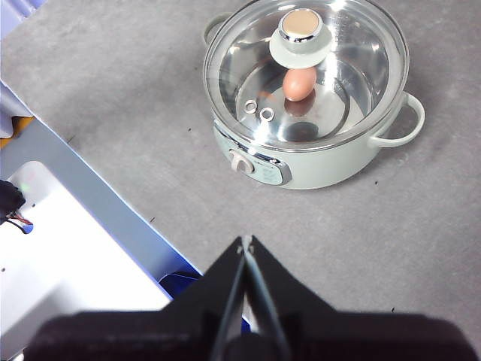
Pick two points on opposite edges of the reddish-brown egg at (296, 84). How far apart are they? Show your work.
Actual size ≈ 4.4 cm
Opposite edges: (283, 86), (315, 83)
Size in pixels = √((315 − 283)² + (86 − 83)²) = 32 px
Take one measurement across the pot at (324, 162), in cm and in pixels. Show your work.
Actual size ≈ 22.5 cm
Opposite edges: (211, 109), (408, 69)
Size in pixels = √((408 − 211)² + (109 − 69)²) = 201 px
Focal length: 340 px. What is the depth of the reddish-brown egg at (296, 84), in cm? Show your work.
Distance = focal length × actual size / size in pixels = 340 × 4.4 / 32 = 46.8 cm
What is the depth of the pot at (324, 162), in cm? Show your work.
Distance = focal length × actual size / size in pixels = 340 × 22.5 / 201 = 38.1 cm
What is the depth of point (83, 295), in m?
0.49
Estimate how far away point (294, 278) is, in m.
0.10
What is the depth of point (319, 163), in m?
0.38
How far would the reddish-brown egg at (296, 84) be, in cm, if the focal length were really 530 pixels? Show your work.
Distance = focal length × actual size / size in pixels = 530 × 4.4 / 32 = 72.9 cm
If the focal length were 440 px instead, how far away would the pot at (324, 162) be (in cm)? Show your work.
Distance = focal length × actual size / size in pixels = 440 × 22.5 / 201 = 49.3 cm
